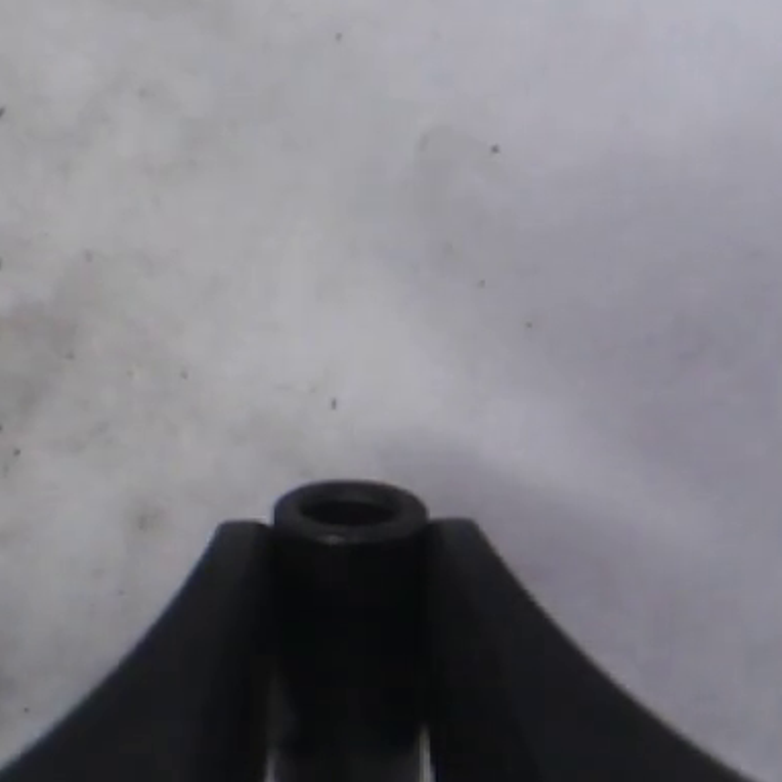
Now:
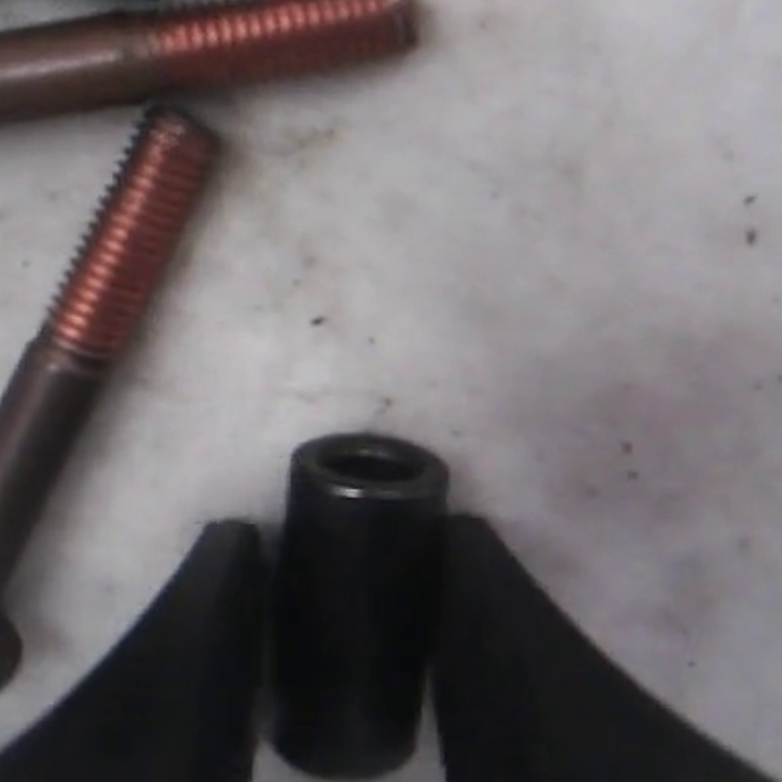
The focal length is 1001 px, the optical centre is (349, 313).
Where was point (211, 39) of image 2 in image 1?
out of view
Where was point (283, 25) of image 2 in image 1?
out of view
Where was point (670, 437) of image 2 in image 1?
[7, 453]
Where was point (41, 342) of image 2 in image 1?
moved
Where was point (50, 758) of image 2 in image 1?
on the gripper
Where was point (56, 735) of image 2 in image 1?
on the gripper
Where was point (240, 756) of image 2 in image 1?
on the gripper
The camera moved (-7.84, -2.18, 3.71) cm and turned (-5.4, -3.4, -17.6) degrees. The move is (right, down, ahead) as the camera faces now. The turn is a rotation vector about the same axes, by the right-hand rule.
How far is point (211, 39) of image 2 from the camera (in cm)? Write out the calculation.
Match in image 1: out of view, so can't triangulate
Depth ≈ 9.9 cm
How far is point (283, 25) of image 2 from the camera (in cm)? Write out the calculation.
Match in image 1: out of view, so can't triangulate
Depth ≈ 9.9 cm
